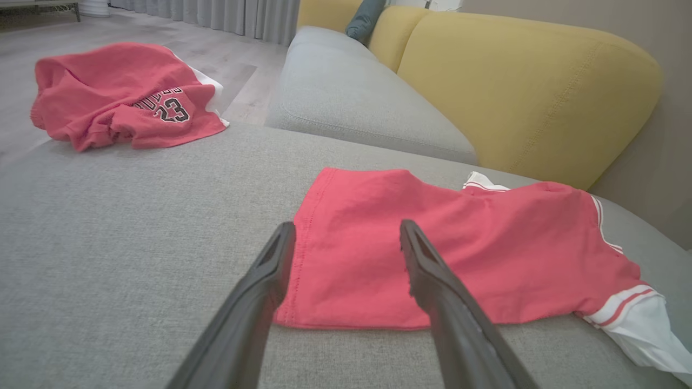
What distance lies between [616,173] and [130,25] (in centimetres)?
349.2

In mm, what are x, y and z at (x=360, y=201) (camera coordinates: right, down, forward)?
(13, -4, 241)

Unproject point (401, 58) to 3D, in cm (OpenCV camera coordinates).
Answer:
(31.7, -84.2, 148.8)

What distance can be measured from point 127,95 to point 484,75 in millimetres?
887

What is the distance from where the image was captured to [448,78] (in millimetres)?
986

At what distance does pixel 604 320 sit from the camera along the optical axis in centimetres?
22.0

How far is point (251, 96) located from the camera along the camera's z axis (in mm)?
1536

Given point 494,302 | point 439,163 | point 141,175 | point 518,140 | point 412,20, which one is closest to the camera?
point 494,302

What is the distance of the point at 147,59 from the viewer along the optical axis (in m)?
0.32

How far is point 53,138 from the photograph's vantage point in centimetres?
25.8

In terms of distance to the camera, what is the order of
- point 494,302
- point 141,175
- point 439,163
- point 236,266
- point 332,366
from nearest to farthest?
point 332,366 < point 236,266 < point 494,302 < point 141,175 < point 439,163

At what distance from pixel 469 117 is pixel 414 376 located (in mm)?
847

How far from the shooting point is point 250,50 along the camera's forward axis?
8.411ft

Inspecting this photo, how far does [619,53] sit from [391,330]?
0.77 meters

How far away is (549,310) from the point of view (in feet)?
0.72

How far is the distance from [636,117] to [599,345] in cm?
68.7

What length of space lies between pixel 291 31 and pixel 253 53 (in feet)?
3.32

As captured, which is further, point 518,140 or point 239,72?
point 239,72

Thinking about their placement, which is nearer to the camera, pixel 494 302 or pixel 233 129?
pixel 494 302

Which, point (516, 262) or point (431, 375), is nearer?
point (431, 375)

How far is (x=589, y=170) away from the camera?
67.5 centimetres

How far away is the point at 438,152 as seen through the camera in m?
0.66

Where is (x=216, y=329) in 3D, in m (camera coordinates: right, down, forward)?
(-0.031, 0.030, 0.062)
